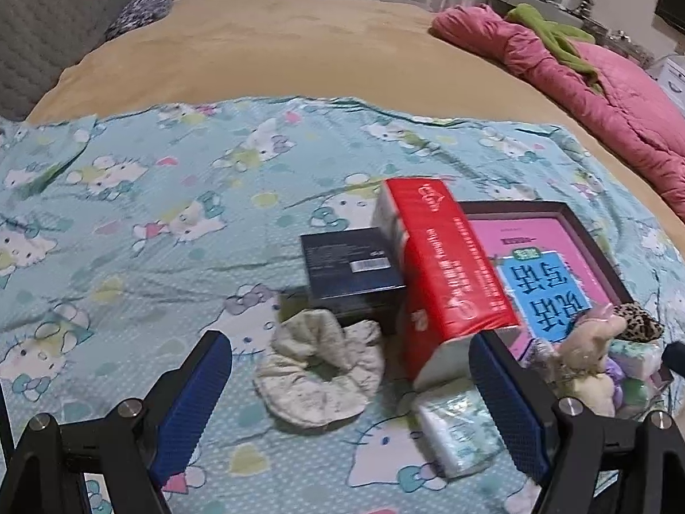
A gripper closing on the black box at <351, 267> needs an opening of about 7 cm.
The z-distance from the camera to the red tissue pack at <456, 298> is 24 cm.
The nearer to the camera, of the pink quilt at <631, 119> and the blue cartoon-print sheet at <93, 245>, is the blue cartoon-print sheet.
